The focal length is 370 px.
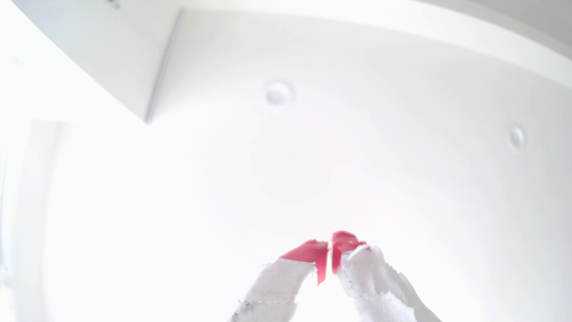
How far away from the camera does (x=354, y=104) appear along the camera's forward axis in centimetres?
61.0

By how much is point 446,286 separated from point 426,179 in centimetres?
19.7

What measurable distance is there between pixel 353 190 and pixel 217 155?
23.1 centimetres

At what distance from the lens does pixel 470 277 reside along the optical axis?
22.57 inches

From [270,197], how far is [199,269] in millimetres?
175

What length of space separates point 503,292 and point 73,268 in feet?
2.809

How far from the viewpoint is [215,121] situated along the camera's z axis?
608 mm

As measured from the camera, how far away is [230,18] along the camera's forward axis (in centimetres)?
63.1

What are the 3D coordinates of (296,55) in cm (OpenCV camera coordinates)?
(-0.7, -19.9, 62.1)

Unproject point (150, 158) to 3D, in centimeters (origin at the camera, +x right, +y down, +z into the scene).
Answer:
(-26.5, -1.8, 60.2)

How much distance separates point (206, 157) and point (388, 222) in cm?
31.9

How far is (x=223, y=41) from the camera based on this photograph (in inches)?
24.60

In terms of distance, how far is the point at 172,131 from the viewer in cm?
60.6

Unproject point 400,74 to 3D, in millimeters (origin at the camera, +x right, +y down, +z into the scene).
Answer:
(178, -167, 616)

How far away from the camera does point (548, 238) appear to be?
1.908ft

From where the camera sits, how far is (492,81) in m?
0.617

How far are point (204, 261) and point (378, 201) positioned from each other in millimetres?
306

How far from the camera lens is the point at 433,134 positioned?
1.979 feet
